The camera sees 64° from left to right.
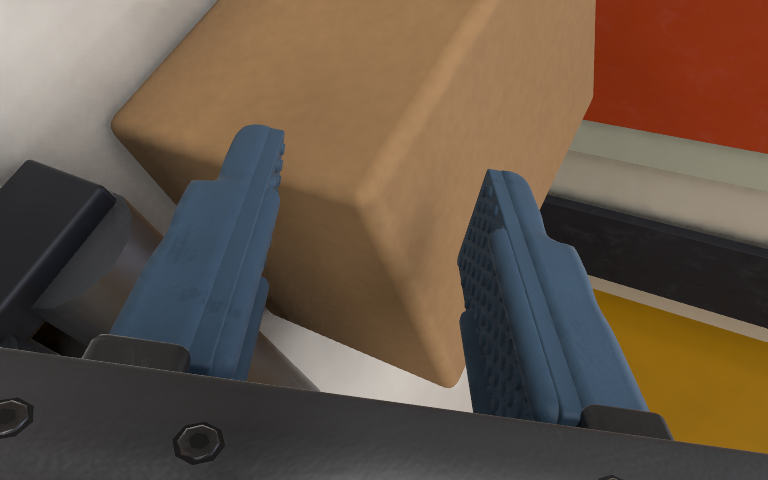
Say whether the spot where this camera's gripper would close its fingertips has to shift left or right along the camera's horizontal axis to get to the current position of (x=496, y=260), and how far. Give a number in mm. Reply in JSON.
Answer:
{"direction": "right", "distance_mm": 24}

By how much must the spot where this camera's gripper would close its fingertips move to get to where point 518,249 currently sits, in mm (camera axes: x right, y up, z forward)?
(28, -12, -33)

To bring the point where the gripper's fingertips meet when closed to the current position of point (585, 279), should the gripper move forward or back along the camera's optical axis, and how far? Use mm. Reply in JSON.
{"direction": "back", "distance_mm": 38}

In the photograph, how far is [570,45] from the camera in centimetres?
30.7

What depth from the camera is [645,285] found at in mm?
1379

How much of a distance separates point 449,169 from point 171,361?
0.515ft

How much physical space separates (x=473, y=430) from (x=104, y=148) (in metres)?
0.21

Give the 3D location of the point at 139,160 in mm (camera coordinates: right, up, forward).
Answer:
(-96, 31, 242)

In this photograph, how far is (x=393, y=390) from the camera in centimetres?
55.3

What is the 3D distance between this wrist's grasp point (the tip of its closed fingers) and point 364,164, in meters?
0.03

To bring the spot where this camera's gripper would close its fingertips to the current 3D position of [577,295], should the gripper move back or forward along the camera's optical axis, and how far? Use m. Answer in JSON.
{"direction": "back", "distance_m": 0.043}

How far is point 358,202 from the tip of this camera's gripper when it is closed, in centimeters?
2.8

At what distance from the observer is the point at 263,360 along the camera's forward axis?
261 mm

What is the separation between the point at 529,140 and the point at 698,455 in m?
0.23

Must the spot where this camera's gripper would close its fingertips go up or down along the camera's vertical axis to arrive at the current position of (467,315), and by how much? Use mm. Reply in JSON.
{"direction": "down", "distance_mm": 27}

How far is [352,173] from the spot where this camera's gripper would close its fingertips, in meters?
0.03

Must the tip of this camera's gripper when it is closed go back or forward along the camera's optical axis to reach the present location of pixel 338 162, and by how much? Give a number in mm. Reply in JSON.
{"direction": "forward", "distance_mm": 34}

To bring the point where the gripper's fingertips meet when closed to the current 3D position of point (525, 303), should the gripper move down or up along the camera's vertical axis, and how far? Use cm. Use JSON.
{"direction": "down", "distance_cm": 2.1}

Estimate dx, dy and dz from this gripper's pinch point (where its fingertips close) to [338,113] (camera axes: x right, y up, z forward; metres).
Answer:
(-0.013, 0.031, 0.046)

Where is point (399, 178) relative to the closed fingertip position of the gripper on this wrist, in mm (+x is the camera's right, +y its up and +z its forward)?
(7, 9, 36)
